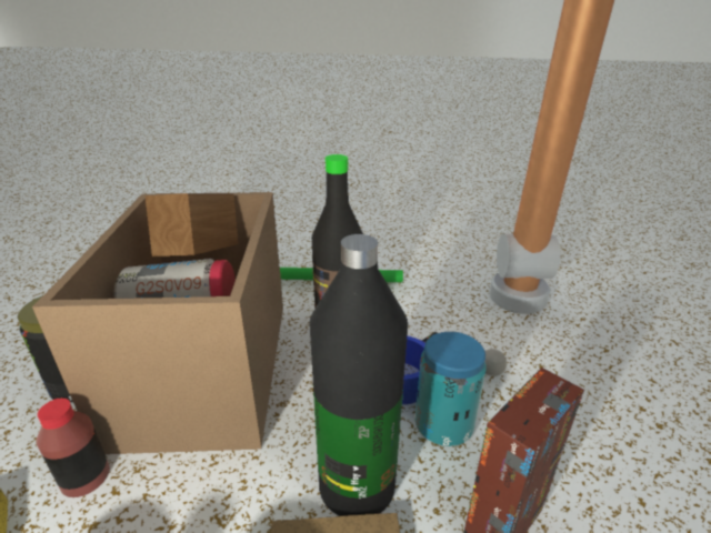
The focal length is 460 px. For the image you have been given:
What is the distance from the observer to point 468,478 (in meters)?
0.534

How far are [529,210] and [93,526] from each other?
0.710 meters

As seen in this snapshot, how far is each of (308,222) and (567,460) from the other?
0.772 metres

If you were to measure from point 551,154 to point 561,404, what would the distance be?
0.419 metres

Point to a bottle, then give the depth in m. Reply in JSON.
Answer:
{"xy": [358, 383], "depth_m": 0.390}

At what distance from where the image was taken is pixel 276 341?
71.9 centimetres

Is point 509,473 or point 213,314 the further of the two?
point 213,314

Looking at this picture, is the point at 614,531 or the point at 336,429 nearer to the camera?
the point at 336,429

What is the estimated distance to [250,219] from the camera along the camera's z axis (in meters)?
0.724

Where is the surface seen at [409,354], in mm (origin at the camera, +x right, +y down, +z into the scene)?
(81, 132, 689)

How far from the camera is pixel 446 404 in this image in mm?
531

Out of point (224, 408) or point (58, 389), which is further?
point (58, 389)

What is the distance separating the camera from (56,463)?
1.578 feet

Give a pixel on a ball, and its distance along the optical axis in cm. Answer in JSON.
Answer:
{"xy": [494, 362], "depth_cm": 65.6}

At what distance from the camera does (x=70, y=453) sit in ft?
1.577

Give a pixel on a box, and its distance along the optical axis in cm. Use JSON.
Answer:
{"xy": [522, 454], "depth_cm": 36.1}

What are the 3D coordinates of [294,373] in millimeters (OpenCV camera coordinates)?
(-90, 159, 681)

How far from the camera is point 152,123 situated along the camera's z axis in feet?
6.611

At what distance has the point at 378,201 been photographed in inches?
49.54

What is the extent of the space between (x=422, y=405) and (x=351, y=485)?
0.140 m
